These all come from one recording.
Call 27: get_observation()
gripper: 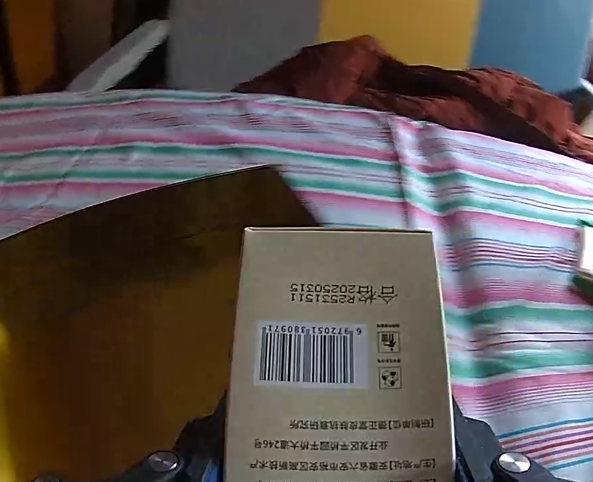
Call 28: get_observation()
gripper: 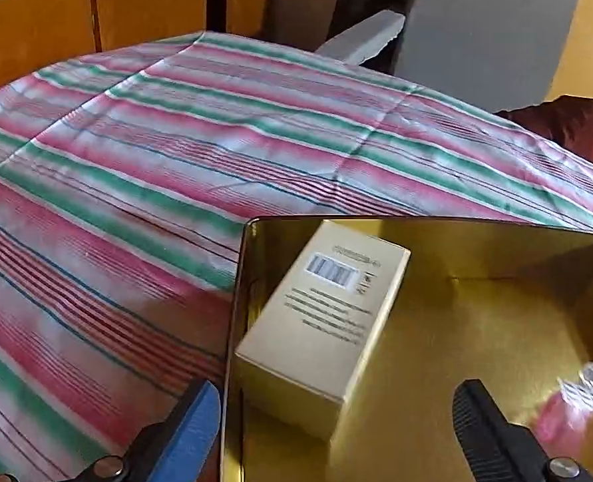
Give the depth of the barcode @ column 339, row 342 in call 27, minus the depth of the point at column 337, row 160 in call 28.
-27.4 centimeters

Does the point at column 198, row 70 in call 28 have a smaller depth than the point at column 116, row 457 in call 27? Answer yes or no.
no

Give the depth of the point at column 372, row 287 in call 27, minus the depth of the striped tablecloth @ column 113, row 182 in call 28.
-23.4 centimeters

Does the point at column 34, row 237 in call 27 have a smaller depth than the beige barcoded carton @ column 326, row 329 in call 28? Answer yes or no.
no

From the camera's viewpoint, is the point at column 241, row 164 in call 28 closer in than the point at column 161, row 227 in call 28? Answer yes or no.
no

